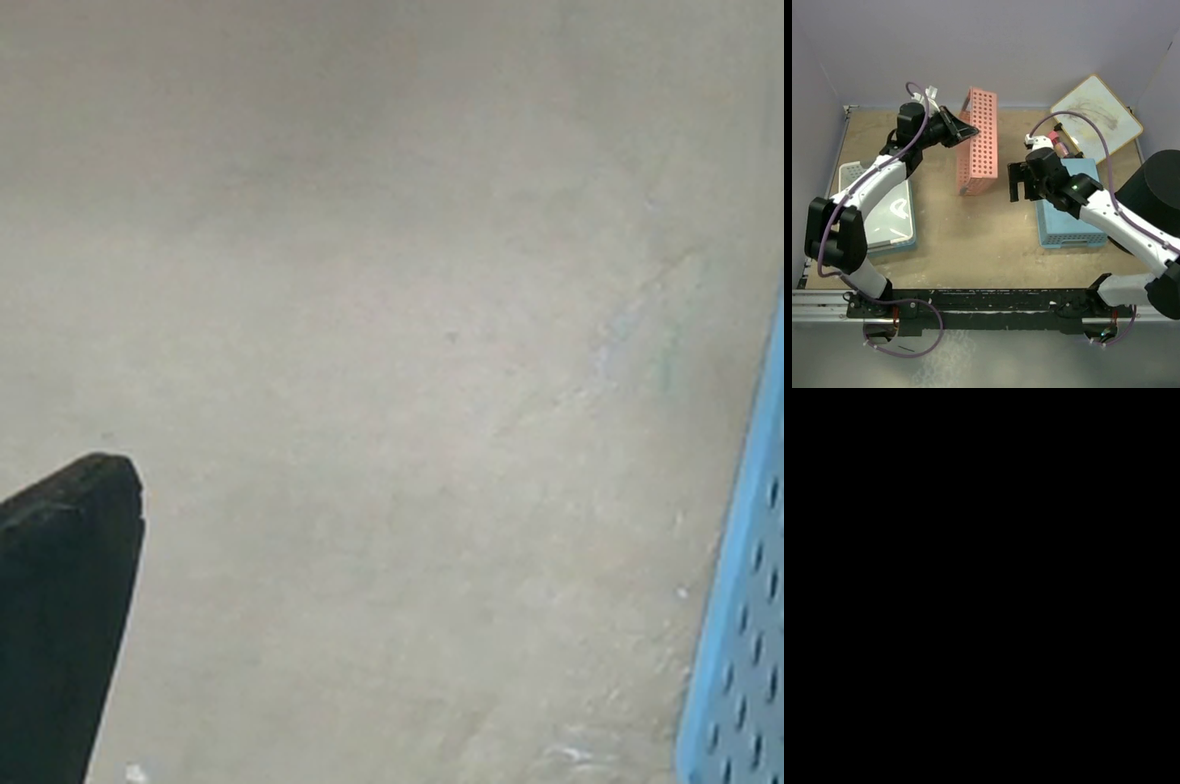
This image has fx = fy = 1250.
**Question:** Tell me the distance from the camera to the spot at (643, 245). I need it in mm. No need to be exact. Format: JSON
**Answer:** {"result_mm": 272}

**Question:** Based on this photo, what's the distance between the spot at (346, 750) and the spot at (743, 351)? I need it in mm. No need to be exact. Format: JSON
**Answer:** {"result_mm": 138}

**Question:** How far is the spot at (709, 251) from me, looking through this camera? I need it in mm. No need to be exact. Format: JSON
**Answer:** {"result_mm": 270}

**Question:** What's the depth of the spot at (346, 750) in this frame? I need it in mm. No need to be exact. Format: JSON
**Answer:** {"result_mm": 312}

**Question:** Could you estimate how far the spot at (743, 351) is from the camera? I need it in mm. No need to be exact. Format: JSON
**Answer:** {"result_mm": 274}

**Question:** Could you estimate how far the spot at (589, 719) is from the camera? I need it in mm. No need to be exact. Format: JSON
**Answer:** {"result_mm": 301}

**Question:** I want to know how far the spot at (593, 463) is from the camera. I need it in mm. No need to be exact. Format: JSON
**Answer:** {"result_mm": 286}

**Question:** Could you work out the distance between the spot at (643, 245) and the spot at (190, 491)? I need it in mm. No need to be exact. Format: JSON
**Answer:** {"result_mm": 121}

